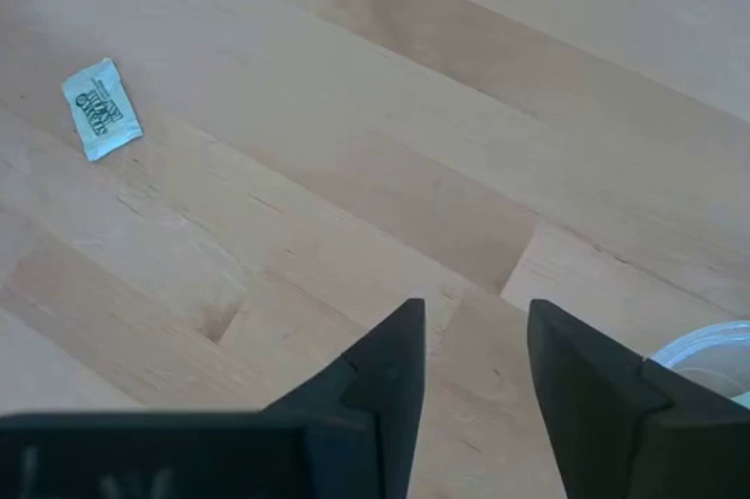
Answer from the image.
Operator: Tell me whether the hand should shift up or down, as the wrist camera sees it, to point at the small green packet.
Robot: Up.
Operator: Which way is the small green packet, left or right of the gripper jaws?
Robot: Left!
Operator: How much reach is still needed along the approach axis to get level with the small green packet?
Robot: Around 18.9 cm forward.
